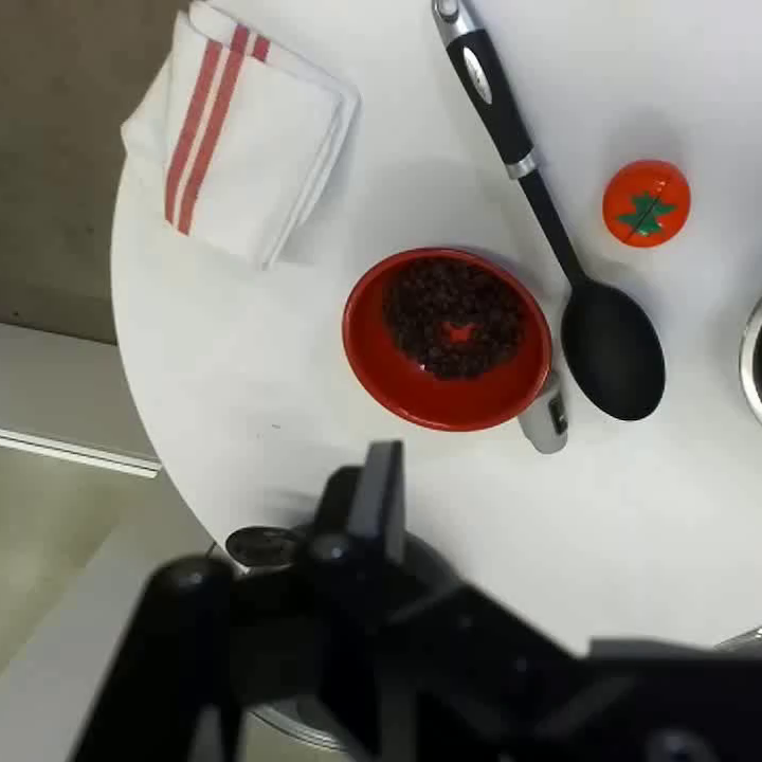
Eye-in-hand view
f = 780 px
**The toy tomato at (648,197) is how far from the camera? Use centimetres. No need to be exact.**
It's roughly 51 centimetres from the lens.

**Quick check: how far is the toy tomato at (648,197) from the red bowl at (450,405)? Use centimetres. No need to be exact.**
About 24 centimetres apart.

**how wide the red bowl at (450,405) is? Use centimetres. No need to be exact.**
It measures about 16 centimetres.

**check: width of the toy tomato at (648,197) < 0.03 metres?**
no

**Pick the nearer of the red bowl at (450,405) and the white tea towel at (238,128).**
The white tea towel sits closer.

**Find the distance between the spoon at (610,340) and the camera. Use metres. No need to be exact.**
Close to 0.58 metres.

